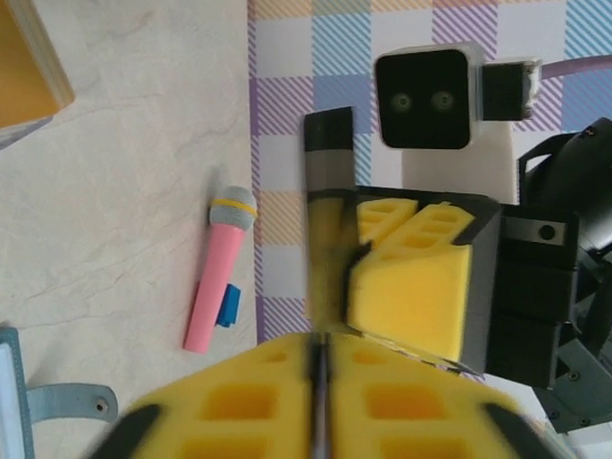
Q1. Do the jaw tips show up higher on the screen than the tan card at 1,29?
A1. no

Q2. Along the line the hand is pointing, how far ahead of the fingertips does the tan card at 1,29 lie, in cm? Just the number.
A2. 9.9

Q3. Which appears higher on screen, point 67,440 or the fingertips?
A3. the fingertips

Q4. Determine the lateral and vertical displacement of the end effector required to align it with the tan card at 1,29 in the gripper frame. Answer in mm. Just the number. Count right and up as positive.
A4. -114, 55

